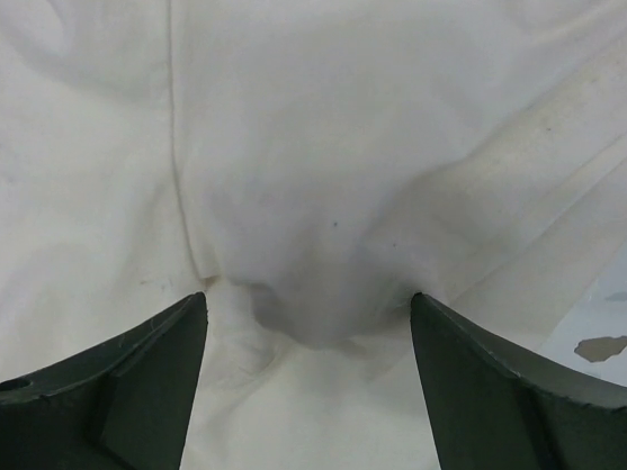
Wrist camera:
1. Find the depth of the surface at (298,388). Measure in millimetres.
About 197 mm.
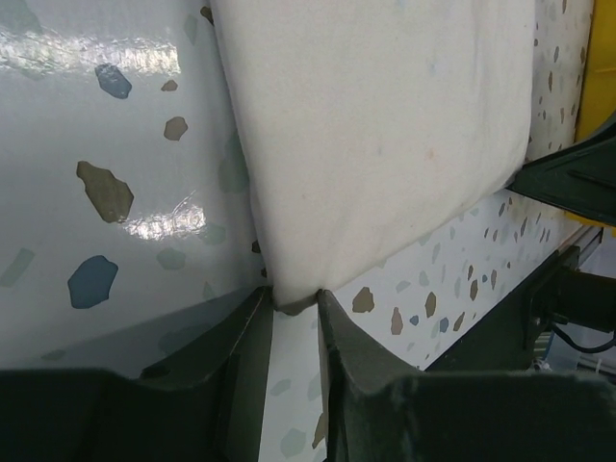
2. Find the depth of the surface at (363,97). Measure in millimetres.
About 150 mm.
